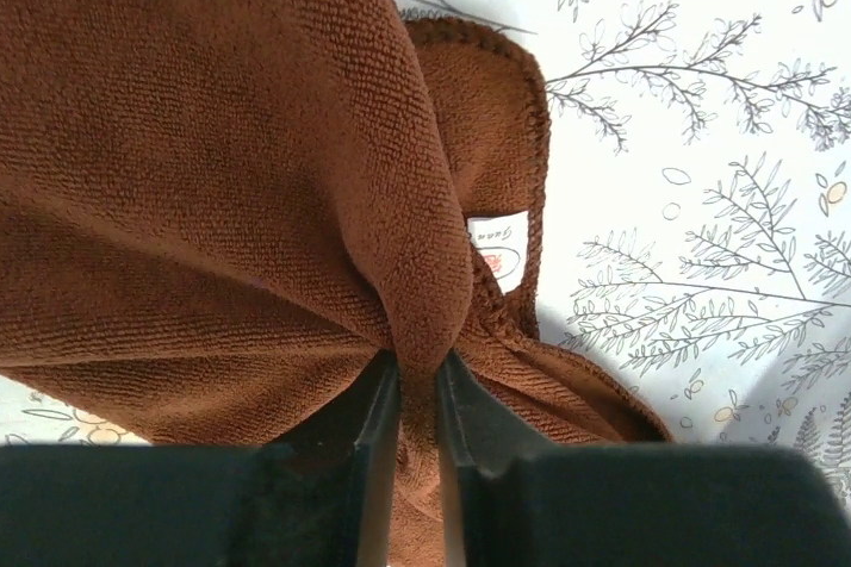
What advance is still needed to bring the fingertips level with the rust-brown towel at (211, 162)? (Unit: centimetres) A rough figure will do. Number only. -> 2
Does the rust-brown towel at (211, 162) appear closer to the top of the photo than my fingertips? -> yes
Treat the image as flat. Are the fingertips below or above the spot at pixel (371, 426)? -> above
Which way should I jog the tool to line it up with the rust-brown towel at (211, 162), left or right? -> left
